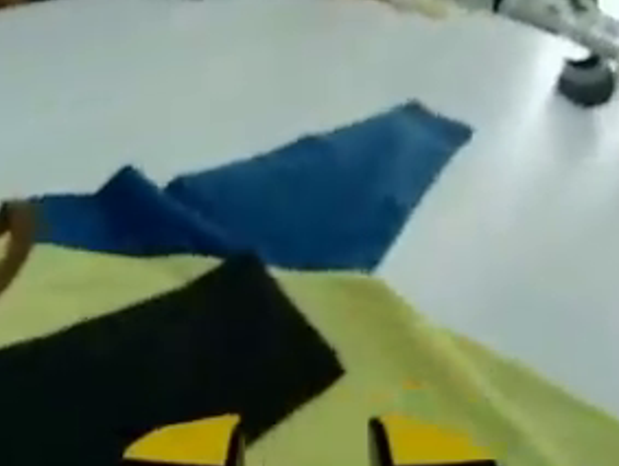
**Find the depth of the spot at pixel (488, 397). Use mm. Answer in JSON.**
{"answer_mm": 206}

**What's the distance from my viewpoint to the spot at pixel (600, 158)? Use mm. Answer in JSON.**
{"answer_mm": 529}

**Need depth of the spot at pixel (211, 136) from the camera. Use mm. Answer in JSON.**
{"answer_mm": 383}

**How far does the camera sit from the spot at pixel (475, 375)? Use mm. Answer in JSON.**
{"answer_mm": 216}

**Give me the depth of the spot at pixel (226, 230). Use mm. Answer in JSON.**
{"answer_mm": 276}

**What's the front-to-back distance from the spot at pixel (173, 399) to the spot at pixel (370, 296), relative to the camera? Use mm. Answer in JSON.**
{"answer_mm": 67}

